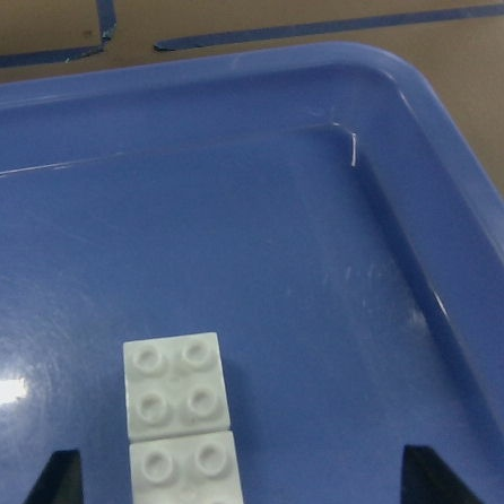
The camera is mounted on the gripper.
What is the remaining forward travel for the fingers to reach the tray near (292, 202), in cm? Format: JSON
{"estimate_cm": 8.0}
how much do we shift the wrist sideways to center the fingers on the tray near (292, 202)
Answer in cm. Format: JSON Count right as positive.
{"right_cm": 2.8}
